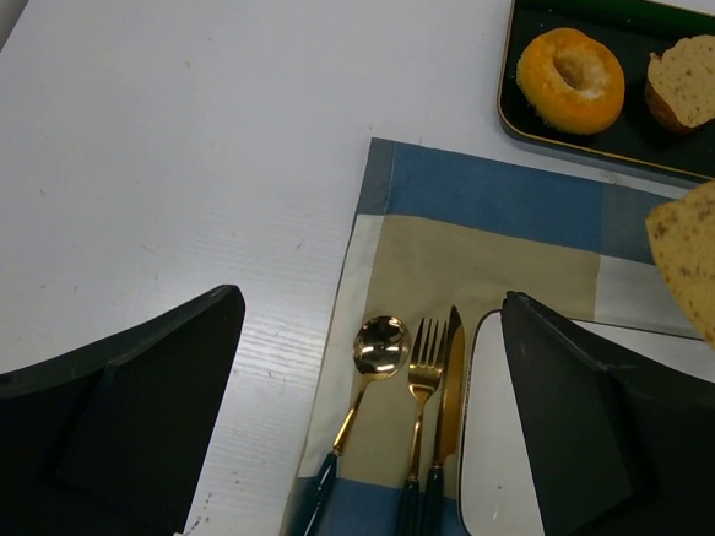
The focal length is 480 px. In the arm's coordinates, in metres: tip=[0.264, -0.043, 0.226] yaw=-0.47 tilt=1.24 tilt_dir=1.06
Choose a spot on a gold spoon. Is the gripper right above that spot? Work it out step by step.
Gold spoon: at (382, 342)
Where the gripper would land: (347, 369)
Gap right in the image: about 0.024 m
Gap up in the image: about 0.018 m
Image right, in the arm's axes = (cos(yaw), sin(yaw)) = (cos(-0.47), sin(-0.47)) = (0.892, -0.453)
Image up, in the arm's axes = (-sin(yaw), cos(yaw)) = (0.453, 0.892)
Move = gap right * image right + gap up * image up = 0.024 * (0.892, -0.453) + 0.018 * (0.453, 0.892) = (0.030, 0.005) m
Goal = tip + move = (0.264, -0.043) + (0.030, 0.005) = (0.294, -0.038) m
Length of the move = sqrt(0.030^2 + 0.005^2) = 0.030 m
Lined up (within 0.02 m)? 0.030 >= 0.02, so no
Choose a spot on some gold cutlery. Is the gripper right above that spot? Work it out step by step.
Gold cutlery: at (426, 371)
Where the gripper would land: (347, 369)
Gap right in the image: about 0.057 m
Gap up in the image: about 0.000 m
Image right, in the arm's axes = (cos(yaw), sin(yaw)) = (cos(-0.47), sin(-0.47)) = (0.892, -0.453)
Image up, in the arm's axes = (-sin(yaw), cos(yaw)) = (0.453, 0.892)
Move = gap right * image right + gap up * image up = 0.057 * (0.892, -0.453) + 0.000 * (0.453, 0.892) = (0.051, -0.026) m
Goal = tip + move = (0.264, -0.043) + (0.051, -0.026) = (0.315, -0.069) m
Length of the move = sqrt(0.051^2 + (-0.026)^2) = 0.057 m
Lined up (within 0.02 m)? 0.057 >= 0.02, so no
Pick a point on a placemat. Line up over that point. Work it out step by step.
Placemat: at (458, 229)
Where the gripper would land: (347, 369)
Gap right in the image: about 0.083 m
Gap up in the image: about 0.107 m
Image right, in the arm's axes = (cos(yaw), sin(yaw)) = (cos(-0.47), sin(-0.47)) = (0.892, -0.453)
Image up, in the arm's axes = (-sin(yaw), cos(yaw)) = (0.453, 0.892)
Move = gap right * image right + gap up * image up = 0.083 * (0.892, -0.453) + 0.107 * (0.453, 0.892) = (0.123, 0.058) m
Goal = tip + move = (0.264, -0.043) + (0.123, 0.058) = (0.387, 0.015) m
Length of the move = sqrt(0.123^2 + 0.058^2) = 0.136 m
Lined up before the move (within 0.02 m)? 0.136 >= 0.02, so no
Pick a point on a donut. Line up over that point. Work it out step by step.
Donut: at (569, 76)
Where the gripper would land: (347, 369)
Gap right in the image: about 0.182 m
Gap up in the image: about 0.248 m
Image right, in the arm's axes = (cos(yaw), sin(yaw)) = (cos(-0.47), sin(-0.47)) = (0.892, -0.453)
Image up, in the arm's axes = (-sin(yaw), cos(yaw)) = (0.453, 0.892)
Move = gap right * image right + gap up * image up = 0.182 * (0.892, -0.453) + 0.248 * (0.453, 0.892) = (0.275, 0.139) m
Goal = tip + move = (0.264, -0.043) + (0.275, 0.139) = (0.539, 0.096) m
Length of the move = sqrt(0.275^2 + 0.139^2) = 0.308 m
Lined up before the move (within 0.02 m)? 0.308 >= 0.02, so no
